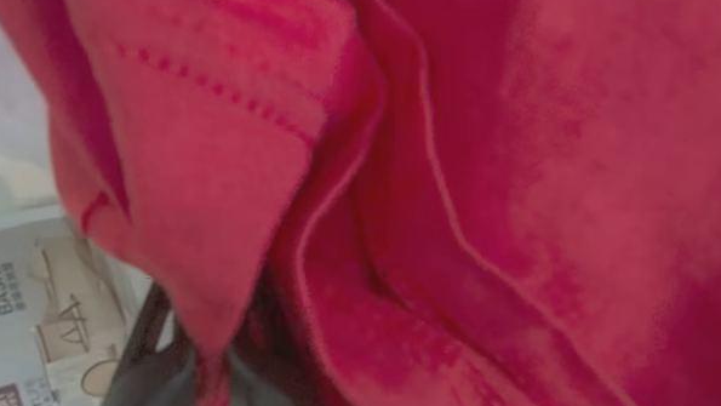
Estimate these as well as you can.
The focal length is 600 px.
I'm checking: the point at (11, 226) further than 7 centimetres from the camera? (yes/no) Yes.
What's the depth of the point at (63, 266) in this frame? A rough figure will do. 14 centimetres.
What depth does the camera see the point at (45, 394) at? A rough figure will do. 14 centimetres.
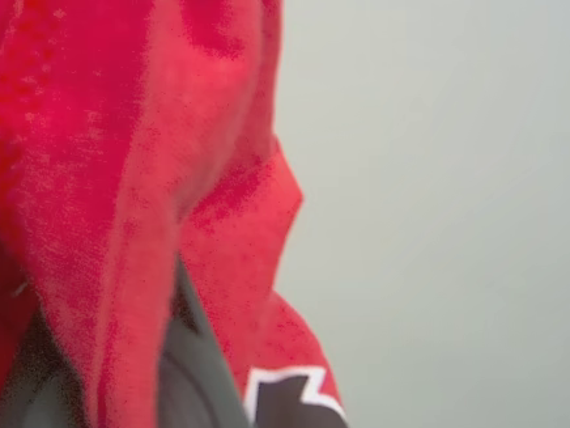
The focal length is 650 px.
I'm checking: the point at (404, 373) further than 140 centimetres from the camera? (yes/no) No.
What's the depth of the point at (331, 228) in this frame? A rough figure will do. 63 centimetres.
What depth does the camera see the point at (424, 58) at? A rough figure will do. 55 centimetres.
